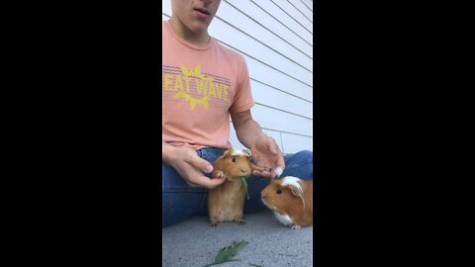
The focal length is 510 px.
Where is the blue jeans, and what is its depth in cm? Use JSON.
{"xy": [197, 198], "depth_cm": 167.5}
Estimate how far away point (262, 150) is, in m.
1.736
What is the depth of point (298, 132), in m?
1.798
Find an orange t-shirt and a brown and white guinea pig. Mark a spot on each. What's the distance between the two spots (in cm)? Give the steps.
Orange t-shirt: pixel (201, 91), depth ≈ 163.3 cm
Brown and white guinea pig: pixel (231, 188), depth ≈ 167.7 cm
Difference across the image ≈ 32.8 cm
Depth difference = 167.7 - 163.3 = 4.4 cm
Total distance = √(difference across the image² + depth difference²) = √(32.8² + 4.4²) = 33.1 cm
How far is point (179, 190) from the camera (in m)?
1.620
